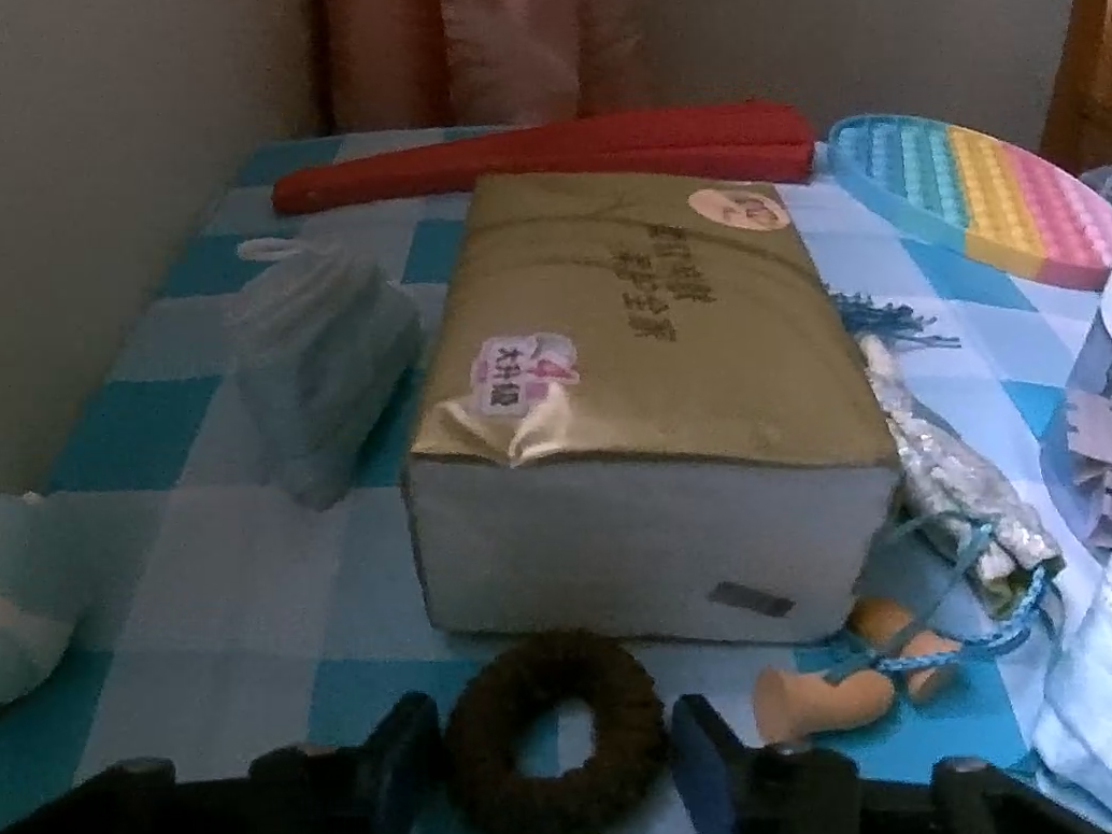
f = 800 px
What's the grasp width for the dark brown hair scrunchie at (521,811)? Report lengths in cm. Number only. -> 4.5
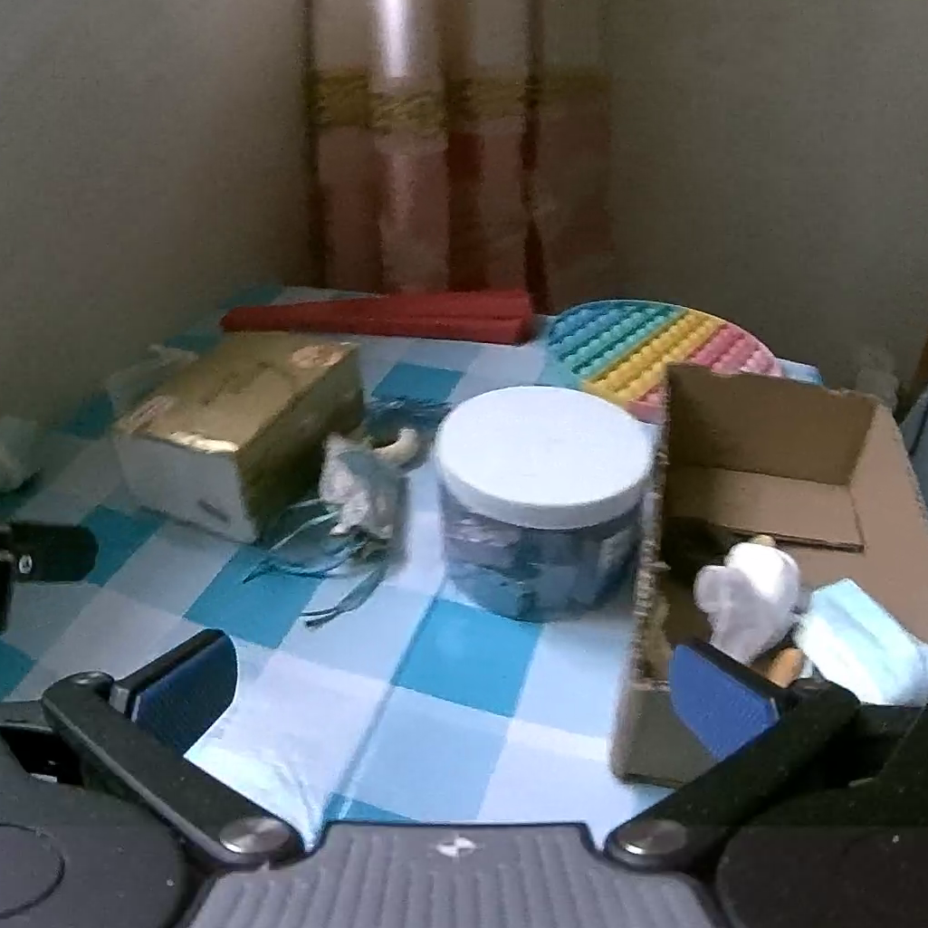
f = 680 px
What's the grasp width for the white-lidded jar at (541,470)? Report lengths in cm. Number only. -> 8.7
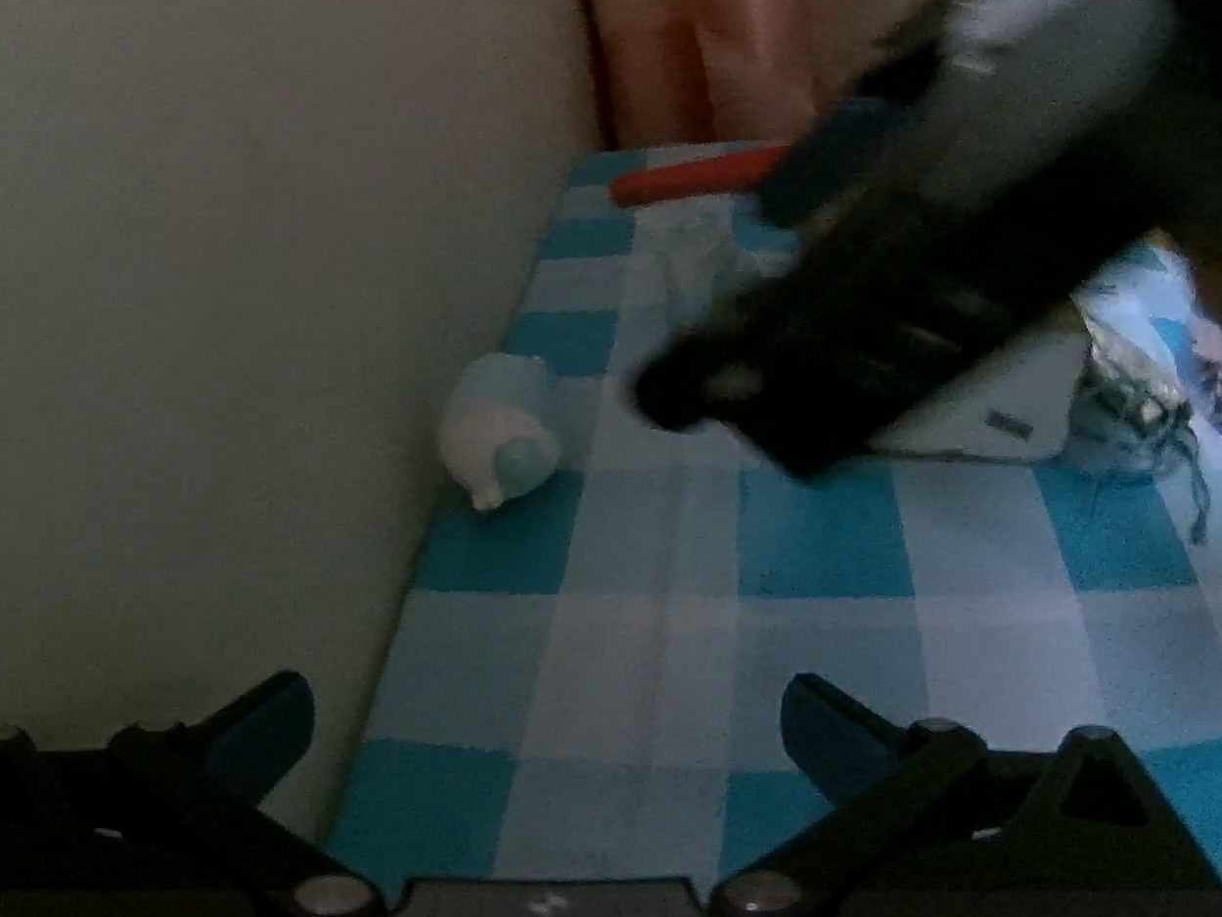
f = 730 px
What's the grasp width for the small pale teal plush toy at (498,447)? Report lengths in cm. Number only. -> 3.7
